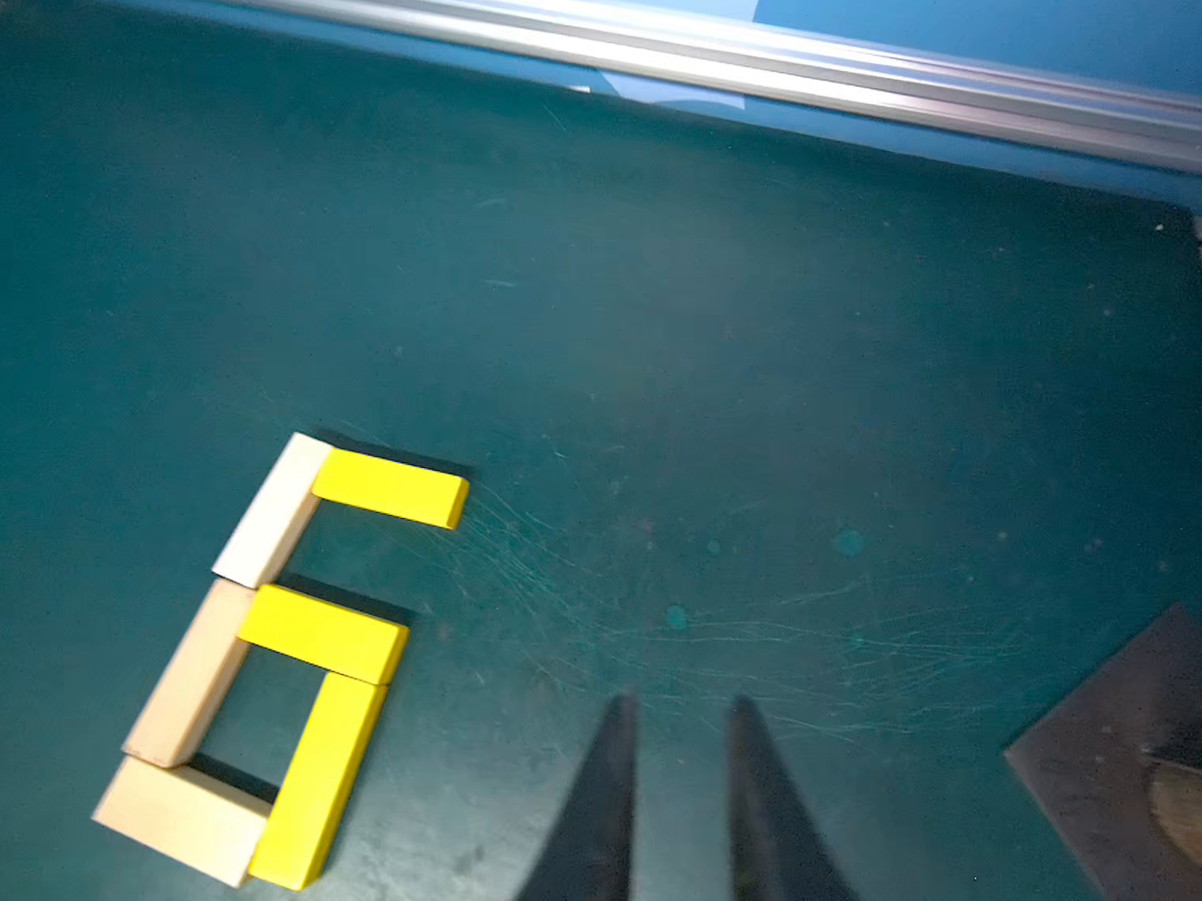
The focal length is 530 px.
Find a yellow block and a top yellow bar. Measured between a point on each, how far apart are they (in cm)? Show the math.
Yellow block: at (346, 710), depth ≈ 30.1 cm
Top yellow bar: at (361, 481), depth ≈ 34.2 cm
Offset in the image plane ≈ 12.0 cm
Depth offset = 34.2 - 30.1 = 4.1 cm
Distance = sqrt(offset in the image plane^2 + depth offset^2) = sqrt(12.0^2 + 4.1^2) = 12.7 cm
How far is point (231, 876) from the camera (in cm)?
27.6
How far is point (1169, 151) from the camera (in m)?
0.35
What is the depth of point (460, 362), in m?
0.39
